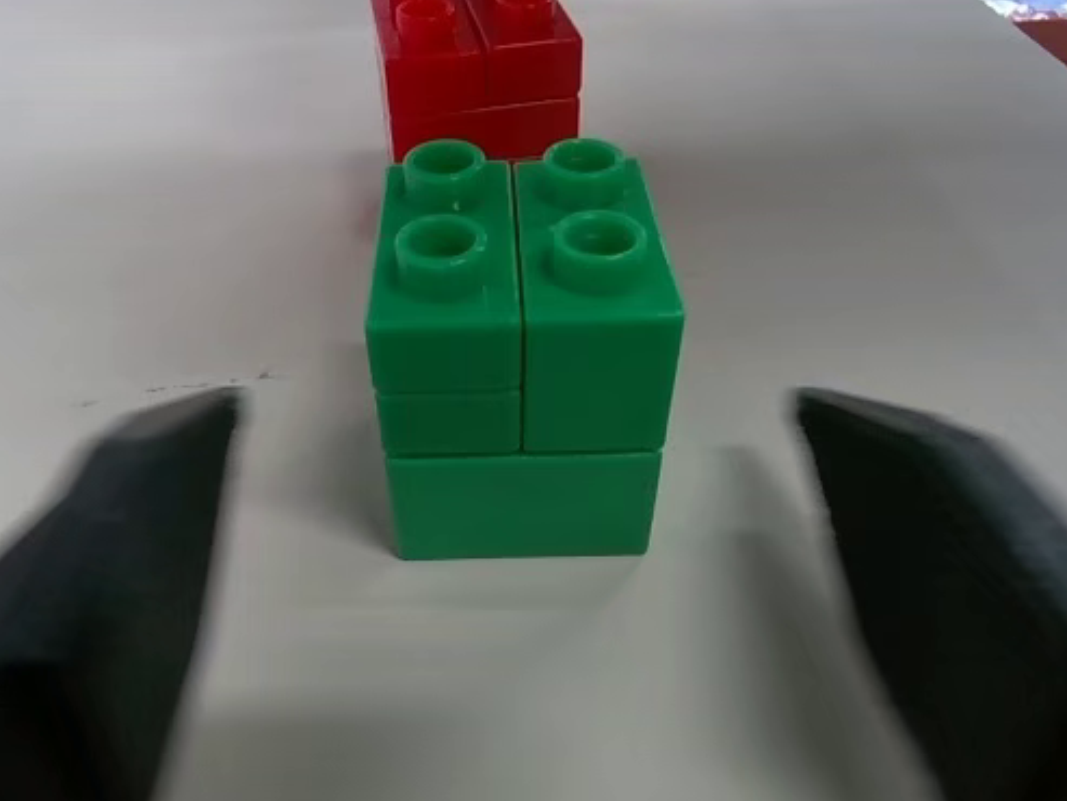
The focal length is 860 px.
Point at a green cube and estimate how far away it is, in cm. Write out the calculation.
Position in the image: (602, 297)
Edge pixels: (524, 298), (677, 293)
Size in the image = sqrt((677 - 524)^2 + (298 - 293)^2) = 153 px
Physical size: about 1.5 cm
Distance = focal length * physical size / size in the image = 860 * 1.5 / 153 = 8.4 cm
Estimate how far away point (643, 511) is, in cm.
9.8
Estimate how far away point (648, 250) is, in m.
0.09
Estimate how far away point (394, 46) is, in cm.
13.5
